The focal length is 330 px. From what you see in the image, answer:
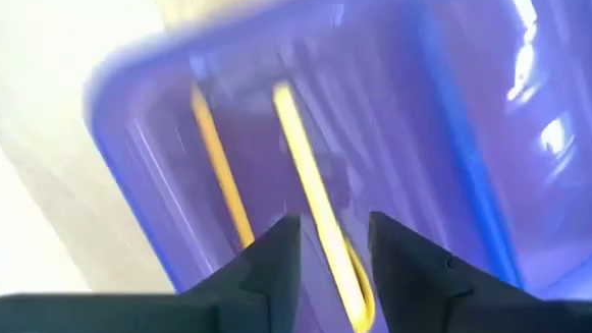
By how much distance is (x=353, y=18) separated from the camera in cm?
17.6

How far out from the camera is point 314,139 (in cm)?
17.8

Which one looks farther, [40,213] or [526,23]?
[526,23]

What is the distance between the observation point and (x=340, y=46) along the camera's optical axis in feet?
0.579

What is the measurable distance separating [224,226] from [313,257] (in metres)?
0.051

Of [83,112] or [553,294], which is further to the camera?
[553,294]

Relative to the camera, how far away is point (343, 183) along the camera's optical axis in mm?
183

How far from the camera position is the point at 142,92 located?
163 millimetres

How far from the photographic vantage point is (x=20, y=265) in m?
0.161

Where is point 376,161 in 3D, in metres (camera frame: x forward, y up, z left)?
(0.185, 0.003, -0.045)

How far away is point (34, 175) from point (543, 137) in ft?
0.926

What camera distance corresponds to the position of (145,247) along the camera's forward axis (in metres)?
0.170

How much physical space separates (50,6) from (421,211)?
21.4cm

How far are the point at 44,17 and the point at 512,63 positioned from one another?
24.7 centimetres

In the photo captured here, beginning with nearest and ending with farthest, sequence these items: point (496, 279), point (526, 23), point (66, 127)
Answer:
point (496, 279) < point (66, 127) < point (526, 23)

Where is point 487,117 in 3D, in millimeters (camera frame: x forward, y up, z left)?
(193, 29, -114)

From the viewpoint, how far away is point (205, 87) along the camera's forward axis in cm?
16.8
